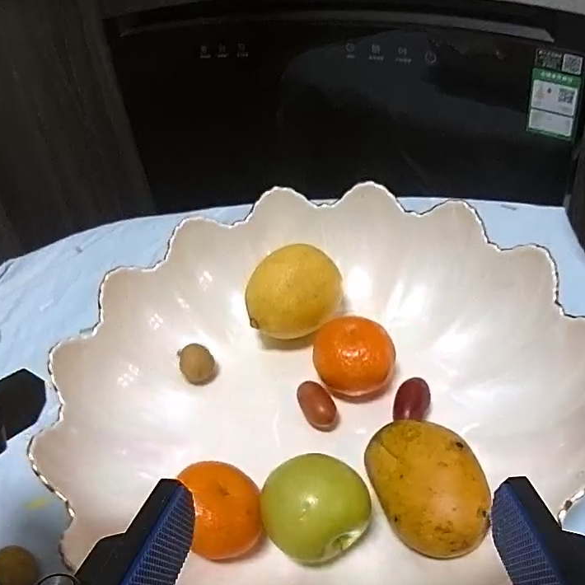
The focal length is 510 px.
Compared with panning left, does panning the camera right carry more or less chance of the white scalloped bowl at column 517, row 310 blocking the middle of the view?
more
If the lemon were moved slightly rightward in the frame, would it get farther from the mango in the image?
no
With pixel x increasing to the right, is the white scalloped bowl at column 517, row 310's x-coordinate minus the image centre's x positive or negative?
positive
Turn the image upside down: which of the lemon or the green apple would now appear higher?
the green apple
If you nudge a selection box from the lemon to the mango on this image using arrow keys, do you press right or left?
right
